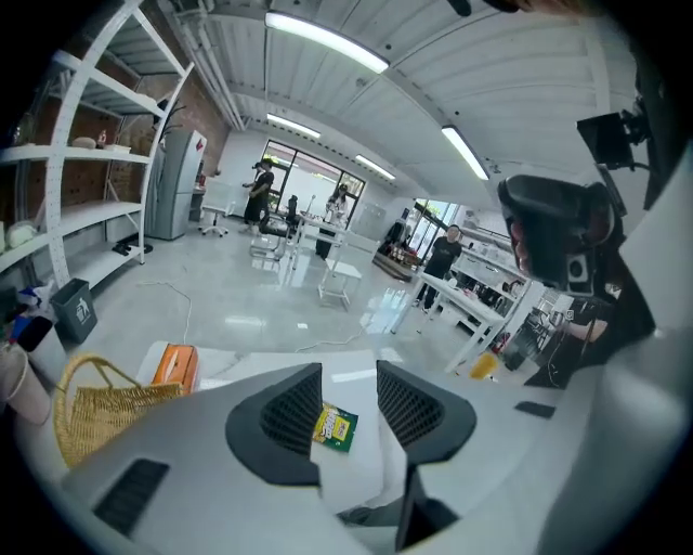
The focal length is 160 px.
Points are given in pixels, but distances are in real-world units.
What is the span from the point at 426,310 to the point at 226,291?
3125 millimetres

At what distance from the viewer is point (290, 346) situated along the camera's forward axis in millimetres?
1088

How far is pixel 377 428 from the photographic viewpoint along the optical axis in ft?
1.296

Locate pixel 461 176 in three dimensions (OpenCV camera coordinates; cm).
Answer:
(228.2, -216.0, 262.1)

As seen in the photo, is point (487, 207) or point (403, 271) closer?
point (487, 207)

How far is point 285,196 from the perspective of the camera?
459.8 centimetres

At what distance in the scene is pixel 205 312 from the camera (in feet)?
3.181

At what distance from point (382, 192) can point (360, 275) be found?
4586mm

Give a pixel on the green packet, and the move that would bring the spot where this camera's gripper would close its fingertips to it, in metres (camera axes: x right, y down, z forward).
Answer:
[335,426], offset (-0.049, 0.340, 0.246)

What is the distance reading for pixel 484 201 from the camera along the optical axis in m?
2.800

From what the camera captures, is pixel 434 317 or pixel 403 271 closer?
pixel 434 317

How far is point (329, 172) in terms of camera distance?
4.662m

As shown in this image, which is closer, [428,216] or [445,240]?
[445,240]

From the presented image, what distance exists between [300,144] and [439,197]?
4208 mm

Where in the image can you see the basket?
(93, 408)

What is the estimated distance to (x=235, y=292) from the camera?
134.1 cm

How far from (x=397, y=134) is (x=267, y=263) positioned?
3.167 metres

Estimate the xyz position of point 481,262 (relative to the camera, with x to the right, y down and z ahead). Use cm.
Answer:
(239.9, -34.3, 251.9)

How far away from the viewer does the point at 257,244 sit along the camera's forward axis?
272.9 cm
